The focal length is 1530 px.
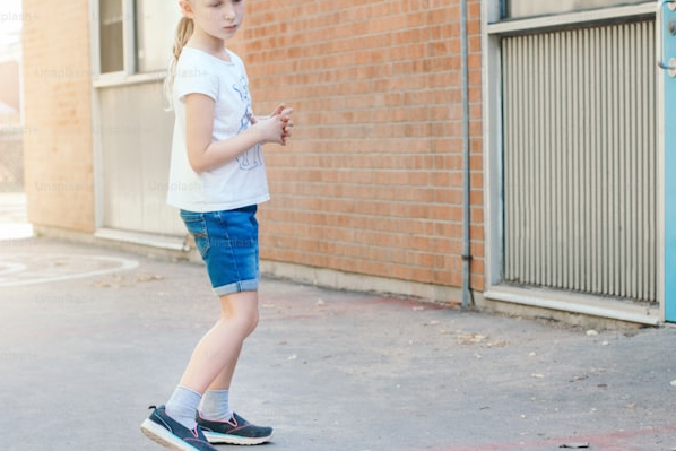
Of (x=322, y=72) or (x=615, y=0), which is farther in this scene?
(x=322, y=72)

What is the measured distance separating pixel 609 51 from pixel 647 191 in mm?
876

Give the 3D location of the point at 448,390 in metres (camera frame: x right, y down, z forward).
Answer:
(0.51, 0.76, 7.06)

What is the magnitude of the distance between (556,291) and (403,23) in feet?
8.06

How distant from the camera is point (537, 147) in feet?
30.7

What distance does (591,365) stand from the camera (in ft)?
24.5

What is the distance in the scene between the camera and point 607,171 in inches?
342

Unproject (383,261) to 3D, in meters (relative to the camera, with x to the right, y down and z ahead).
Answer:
(0.33, 0.26, 11.01)

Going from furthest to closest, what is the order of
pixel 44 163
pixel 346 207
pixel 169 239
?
pixel 44 163, pixel 169 239, pixel 346 207

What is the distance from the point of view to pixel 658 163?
815cm

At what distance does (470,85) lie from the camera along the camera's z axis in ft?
32.4

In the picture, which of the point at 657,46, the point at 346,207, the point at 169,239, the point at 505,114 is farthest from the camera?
the point at 169,239

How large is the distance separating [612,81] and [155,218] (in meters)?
7.97

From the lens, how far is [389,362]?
26.0 ft

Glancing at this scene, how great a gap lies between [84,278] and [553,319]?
526 centimetres

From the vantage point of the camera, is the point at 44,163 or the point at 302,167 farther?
the point at 44,163

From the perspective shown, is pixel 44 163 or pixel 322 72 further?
pixel 44 163

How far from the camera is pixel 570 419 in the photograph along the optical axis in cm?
628

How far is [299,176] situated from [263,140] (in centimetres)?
667

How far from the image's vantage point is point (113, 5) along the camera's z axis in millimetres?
16444

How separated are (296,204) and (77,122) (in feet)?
19.3

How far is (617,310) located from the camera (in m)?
8.49

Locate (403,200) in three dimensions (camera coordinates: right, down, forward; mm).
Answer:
(455, -174, 10732)
